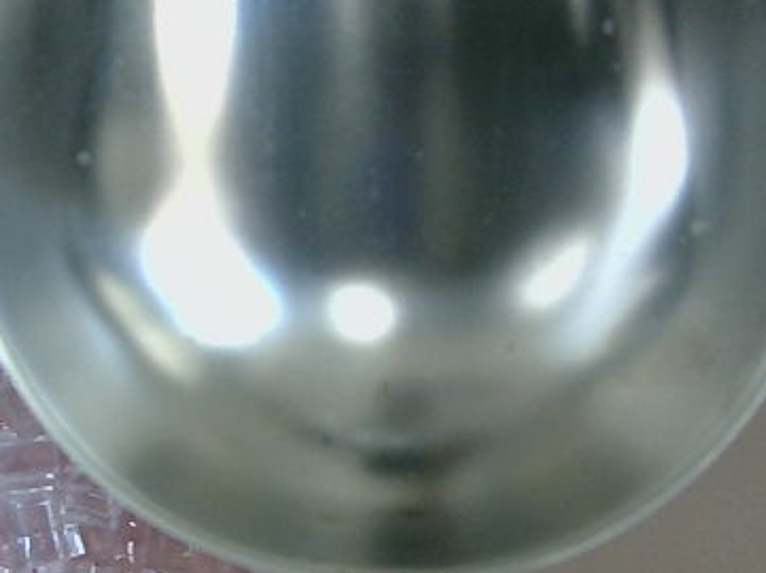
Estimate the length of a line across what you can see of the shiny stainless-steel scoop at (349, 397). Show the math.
Physical span ≈ 8.3 cm
Endpoints: (26, 397), (760, 397)
Span in the image = 760 - 26 = 734 px
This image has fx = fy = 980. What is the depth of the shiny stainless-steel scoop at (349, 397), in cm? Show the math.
Distance = focal length × physical span / span in the image = 980 × 8.3 / 734 = 11.1 cm
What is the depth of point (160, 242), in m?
0.120
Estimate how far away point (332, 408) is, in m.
0.119
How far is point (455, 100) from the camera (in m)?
0.122
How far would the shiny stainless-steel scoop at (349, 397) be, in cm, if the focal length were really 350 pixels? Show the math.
Distance = focal length × physical span / span in the image = 350 × 8.3 / 734 = 4.0 cm
